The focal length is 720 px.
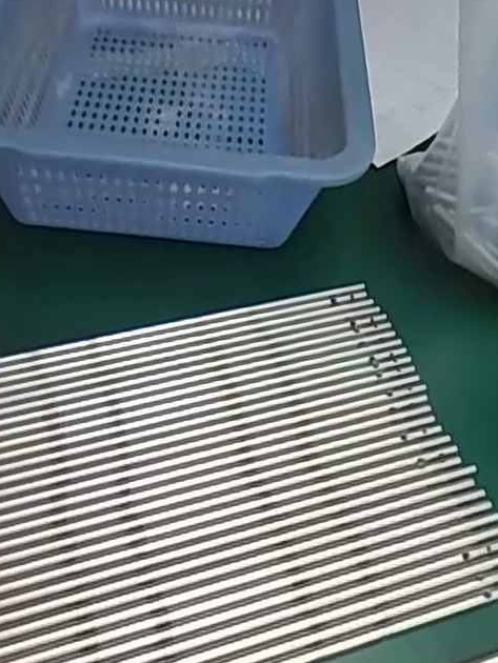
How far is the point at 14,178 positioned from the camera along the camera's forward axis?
14.73 inches

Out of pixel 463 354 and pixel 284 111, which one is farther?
pixel 284 111

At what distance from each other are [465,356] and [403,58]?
0.26m

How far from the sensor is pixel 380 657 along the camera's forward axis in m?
0.31

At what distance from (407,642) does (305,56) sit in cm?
38.5

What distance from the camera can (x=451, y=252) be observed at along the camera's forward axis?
16.44 inches

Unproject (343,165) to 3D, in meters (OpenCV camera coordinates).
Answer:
(0.046, -0.082, 0.349)

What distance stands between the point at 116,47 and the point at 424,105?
9.50 inches

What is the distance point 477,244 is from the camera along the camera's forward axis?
40.9 cm

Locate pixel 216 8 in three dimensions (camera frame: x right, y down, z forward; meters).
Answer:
(-0.027, -0.263, 0.562)

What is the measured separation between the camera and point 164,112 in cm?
50.4

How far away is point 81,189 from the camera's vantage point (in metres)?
0.38

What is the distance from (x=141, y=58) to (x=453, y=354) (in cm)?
32.2

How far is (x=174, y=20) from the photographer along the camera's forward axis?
56.0cm

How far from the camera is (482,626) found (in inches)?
12.58

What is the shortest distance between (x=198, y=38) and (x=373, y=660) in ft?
1.50

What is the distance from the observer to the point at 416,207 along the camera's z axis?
44.2 cm

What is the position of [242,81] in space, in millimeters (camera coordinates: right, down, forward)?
(-5, -193, 538)

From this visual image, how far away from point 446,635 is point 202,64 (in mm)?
422
